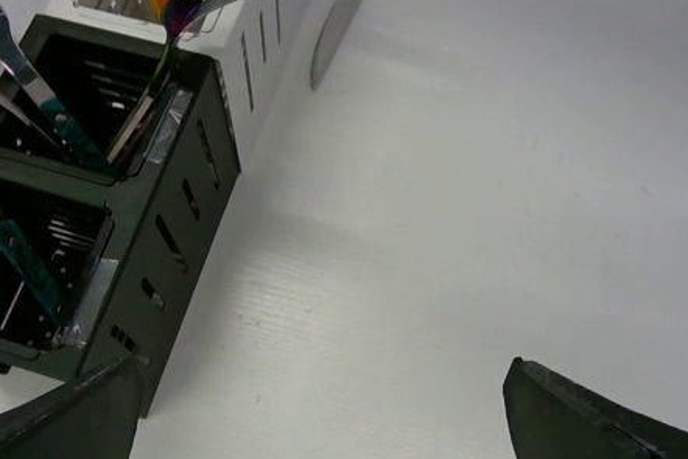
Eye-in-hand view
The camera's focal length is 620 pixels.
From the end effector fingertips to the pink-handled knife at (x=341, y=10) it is 43.2 cm.
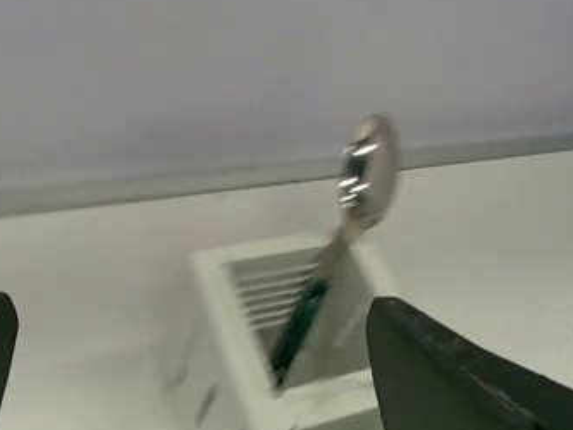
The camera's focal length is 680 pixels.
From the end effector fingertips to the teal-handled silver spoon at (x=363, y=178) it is 22.1 cm.
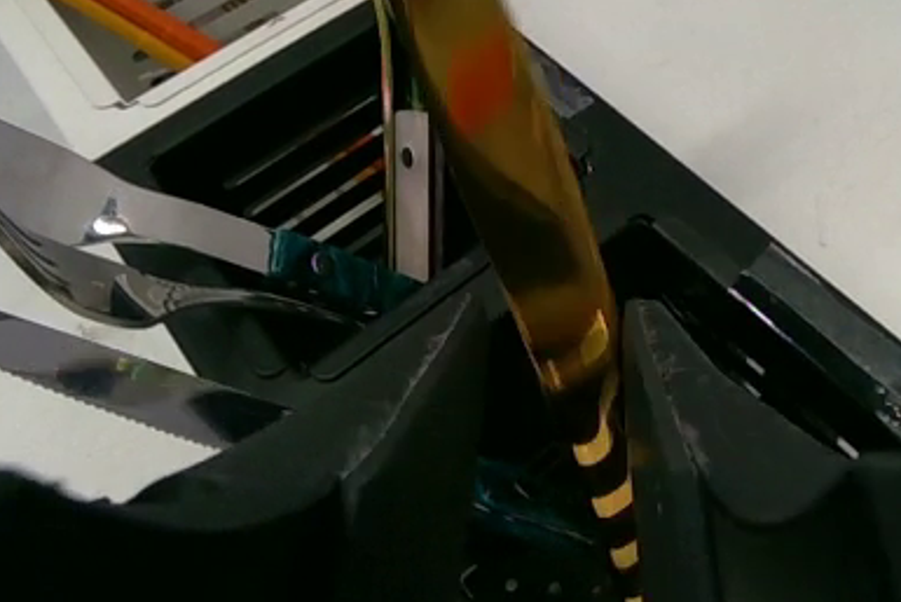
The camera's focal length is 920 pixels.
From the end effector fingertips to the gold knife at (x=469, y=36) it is 4.7 cm.
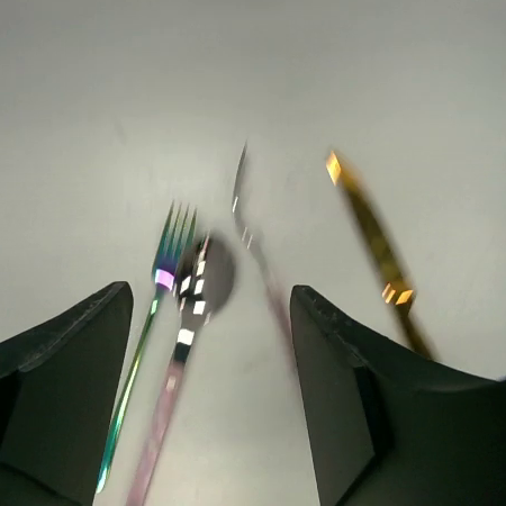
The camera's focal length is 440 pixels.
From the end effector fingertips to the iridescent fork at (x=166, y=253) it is 19.5 cm.
